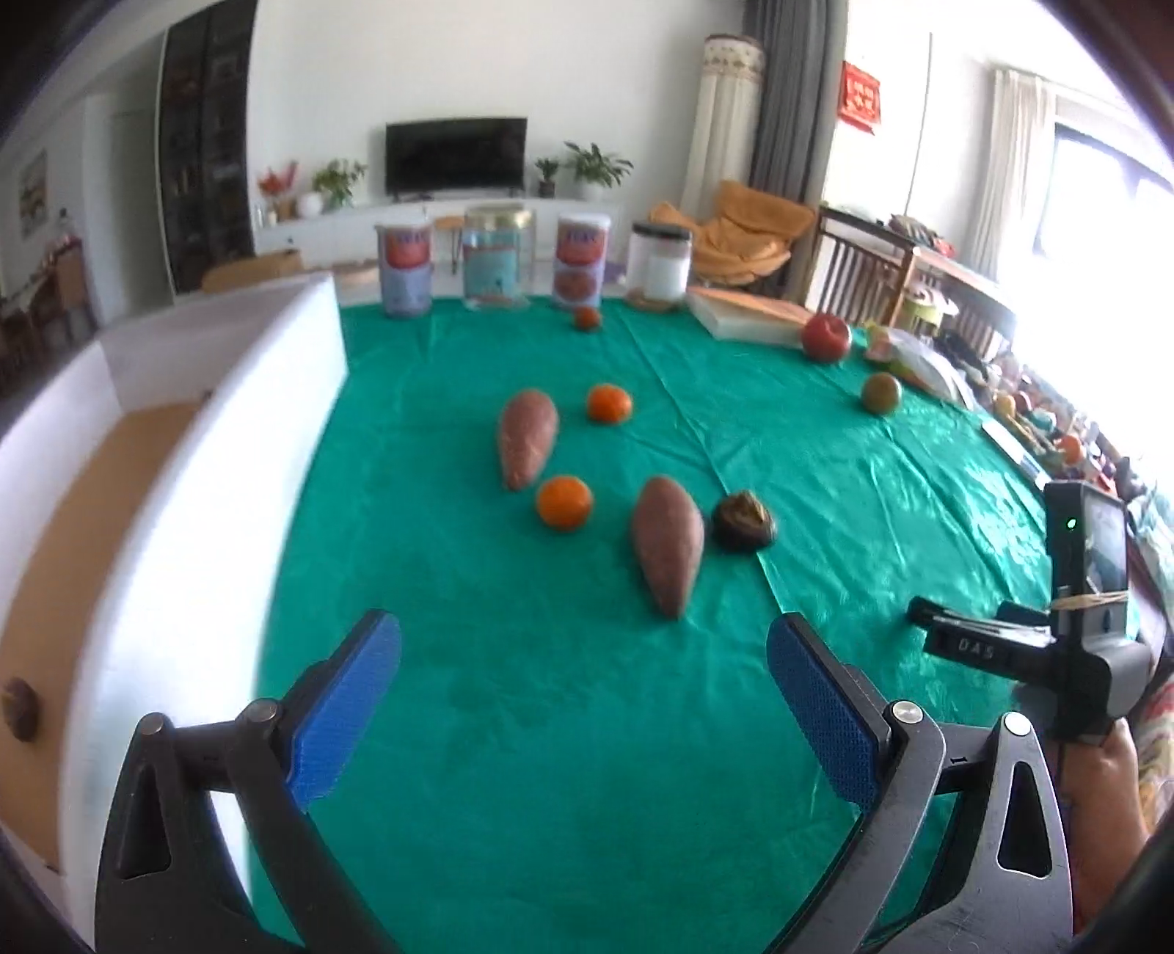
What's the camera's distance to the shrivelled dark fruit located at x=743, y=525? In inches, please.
Approximately 9.8 in.

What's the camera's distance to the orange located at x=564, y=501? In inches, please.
Approximately 9.9 in.

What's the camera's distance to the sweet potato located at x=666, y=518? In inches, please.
Approximately 9.1 in.

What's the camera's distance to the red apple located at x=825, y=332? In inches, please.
Approximately 18.7 in.

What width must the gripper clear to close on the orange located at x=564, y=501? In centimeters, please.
I'd estimate 3.2 cm.

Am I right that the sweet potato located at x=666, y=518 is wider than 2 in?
No

